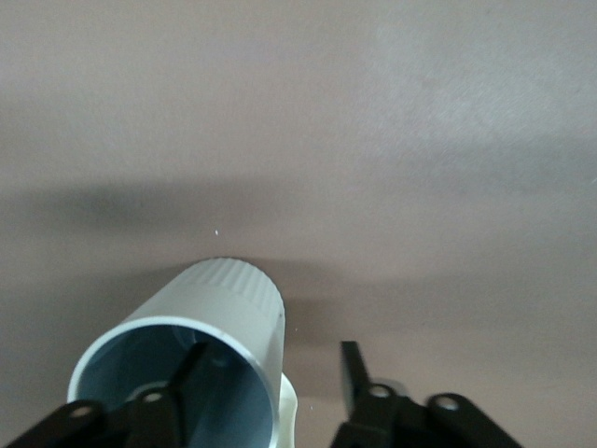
1. alignment move for the white cup?
2.3 cm left and 2.8 cm up to line up with the white cup.
